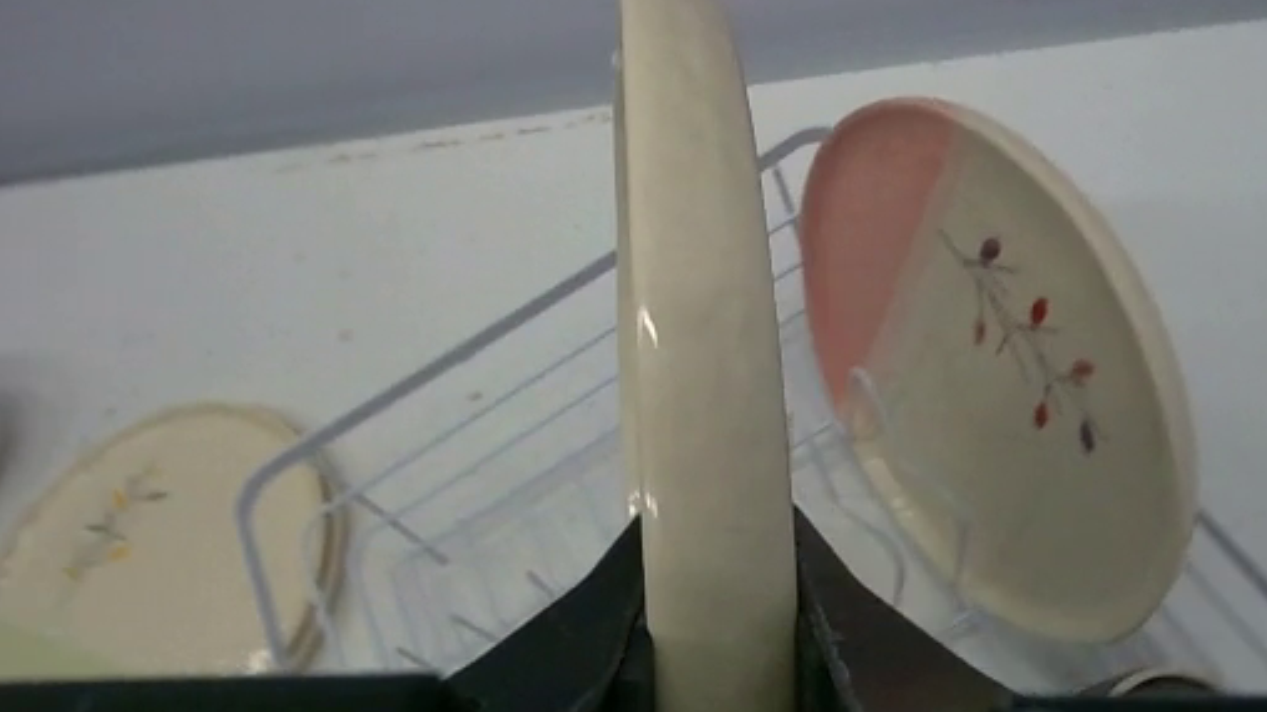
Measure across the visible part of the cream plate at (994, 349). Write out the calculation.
Real size ≈ 19.4 cm
Edge pixels: (875, 106), (1127, 631)
Size in pixels = √((1127 - 875)² + (631 - 106)²) = 582 px
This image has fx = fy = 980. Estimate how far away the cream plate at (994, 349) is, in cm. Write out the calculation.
Distance from the camera = focal length × real size / size in pixels = 980 × 19.4 / 582 = 32.7 cm
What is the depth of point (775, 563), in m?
0.098
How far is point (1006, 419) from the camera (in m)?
0.344
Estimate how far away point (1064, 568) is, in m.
0.341
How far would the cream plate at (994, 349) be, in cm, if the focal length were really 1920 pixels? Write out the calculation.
Distance from the camera = focal length × real size / size in pixels = 1920 × 19.4 / 582 = 64.0 cm
